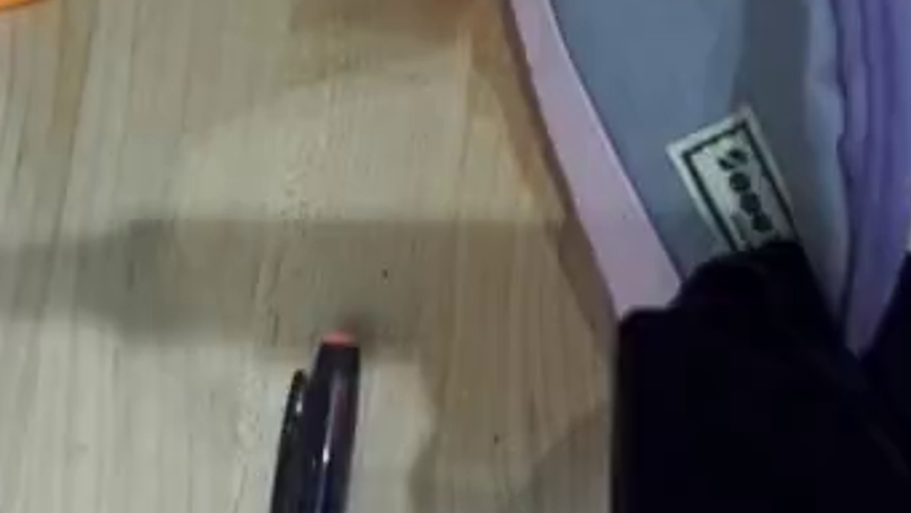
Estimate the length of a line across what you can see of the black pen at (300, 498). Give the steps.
Physical size ≈ 1.6 cm
Edges: (274, 495), (345, 504)
Size in pixels = √((345 − 274)² + (504 − 495)²) = 72 px
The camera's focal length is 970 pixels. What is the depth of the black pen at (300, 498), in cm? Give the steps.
Depth = focal length × physical size ÷ size in pixels = 970 × 1.6 ÷ 72 = 21.6 cm
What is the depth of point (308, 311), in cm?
23.6
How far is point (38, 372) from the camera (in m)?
0.22
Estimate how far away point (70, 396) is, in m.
0.22
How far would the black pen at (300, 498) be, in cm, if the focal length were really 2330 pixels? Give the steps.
Depth = focal length × physical size ÷ size in pixels = 2330 × 1.6 ÷ 72 = 51.8 cm
